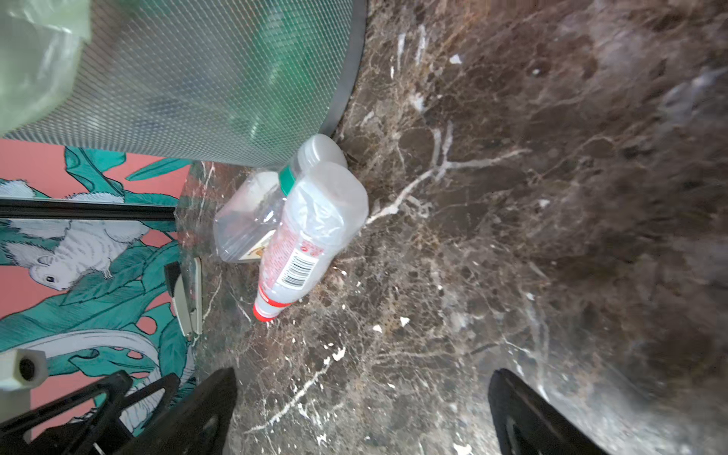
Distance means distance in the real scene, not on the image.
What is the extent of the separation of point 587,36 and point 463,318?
0.471 feet

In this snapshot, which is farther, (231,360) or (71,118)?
(231,360)

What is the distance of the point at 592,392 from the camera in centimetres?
11.5

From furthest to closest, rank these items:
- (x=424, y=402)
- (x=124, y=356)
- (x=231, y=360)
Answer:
(x=124, y=356)
(x=231, y=360)
(x=424, y=402)

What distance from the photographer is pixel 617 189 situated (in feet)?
0.36

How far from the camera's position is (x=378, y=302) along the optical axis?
203 mm

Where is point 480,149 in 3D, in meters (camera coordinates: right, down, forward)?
(0.069, -0.047, 0.147)

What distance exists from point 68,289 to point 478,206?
0.84m

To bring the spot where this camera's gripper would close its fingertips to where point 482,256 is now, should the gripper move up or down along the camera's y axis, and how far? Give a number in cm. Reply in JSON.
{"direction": "up", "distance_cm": 3.9}

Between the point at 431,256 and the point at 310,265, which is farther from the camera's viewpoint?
the point at 310,265

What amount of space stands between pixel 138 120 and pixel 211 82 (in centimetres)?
4.8

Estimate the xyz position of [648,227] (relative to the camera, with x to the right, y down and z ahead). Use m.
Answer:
(0.116, -0.004, 0.103)

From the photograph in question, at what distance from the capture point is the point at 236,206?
0.25m

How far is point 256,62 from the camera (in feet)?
0.55

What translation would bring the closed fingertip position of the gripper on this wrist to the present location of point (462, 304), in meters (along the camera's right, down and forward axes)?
(0.063, -0.011, 0.062)

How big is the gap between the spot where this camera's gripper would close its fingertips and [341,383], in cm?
16.2

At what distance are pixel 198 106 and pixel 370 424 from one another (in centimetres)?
25.5

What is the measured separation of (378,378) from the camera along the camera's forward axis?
205 millimetres

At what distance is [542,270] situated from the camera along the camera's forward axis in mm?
128

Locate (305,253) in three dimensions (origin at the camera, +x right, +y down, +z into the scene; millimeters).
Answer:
(-40, 11, 182)

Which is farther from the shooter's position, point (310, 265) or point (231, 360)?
point (231, 360)

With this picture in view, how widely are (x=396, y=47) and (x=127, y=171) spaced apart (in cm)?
69.9

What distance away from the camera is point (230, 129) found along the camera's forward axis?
7.53 inches

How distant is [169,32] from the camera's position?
13.3cm

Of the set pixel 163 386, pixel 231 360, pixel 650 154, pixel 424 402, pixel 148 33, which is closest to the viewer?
pixel 650 154

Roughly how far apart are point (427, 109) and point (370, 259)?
0.11 meters

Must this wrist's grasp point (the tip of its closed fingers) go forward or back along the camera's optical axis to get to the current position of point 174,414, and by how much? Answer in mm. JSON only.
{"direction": "back", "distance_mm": 24}
